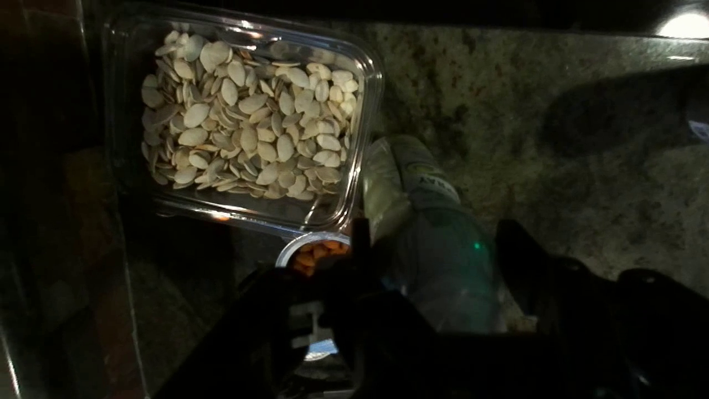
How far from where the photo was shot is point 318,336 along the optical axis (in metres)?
0.119

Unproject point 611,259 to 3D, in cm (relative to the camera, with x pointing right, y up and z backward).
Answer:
(21.4, -4.9, -34.3)

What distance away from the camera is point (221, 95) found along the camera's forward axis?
28.4cm

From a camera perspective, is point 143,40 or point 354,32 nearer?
point 143,40

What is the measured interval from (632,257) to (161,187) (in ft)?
1.251

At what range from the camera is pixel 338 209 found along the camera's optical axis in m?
0.305

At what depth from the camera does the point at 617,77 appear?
0.979 ft

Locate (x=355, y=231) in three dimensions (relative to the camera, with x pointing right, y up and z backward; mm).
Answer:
(-1, -11, -150)

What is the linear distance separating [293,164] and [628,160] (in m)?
0.258

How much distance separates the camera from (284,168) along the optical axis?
29.8 centimetres

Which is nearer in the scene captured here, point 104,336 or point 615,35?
point 615,35

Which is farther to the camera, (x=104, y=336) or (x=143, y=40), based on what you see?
(x=104, y=336)

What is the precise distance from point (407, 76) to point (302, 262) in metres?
0.165

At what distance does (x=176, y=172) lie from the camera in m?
0.289

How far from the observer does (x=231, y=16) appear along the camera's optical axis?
265mm

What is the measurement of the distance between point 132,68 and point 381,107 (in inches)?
7.05

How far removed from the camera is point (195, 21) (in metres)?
0.262
